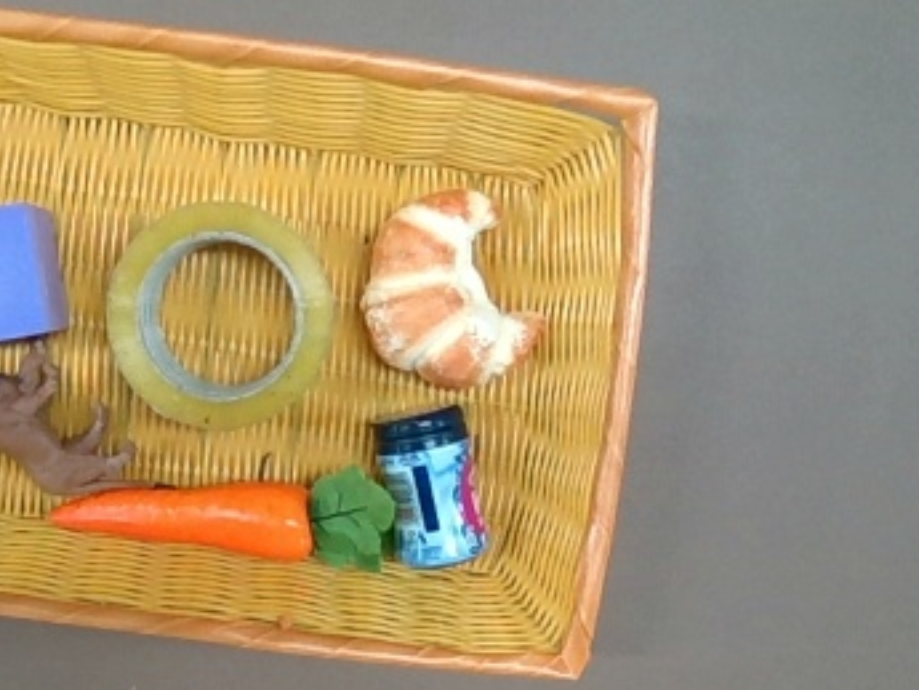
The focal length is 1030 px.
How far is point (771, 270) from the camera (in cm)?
53.6
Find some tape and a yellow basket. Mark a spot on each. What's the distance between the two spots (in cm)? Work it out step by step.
Tape: at (211, 406), depth ≈ 51.9 cm
Yellow basket: at (110, 126), depth ≈ 52.1 cm
Offset in the image plane ≈ 15.1 cm
Depth offset = 52.1 − 51.9 = 0.2 cm
Total distance = √(offset in the image plane² + depth offset²) = √(15.1² + 0.2²) = 15.1 cm
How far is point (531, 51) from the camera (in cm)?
52.3
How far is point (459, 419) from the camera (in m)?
0.534
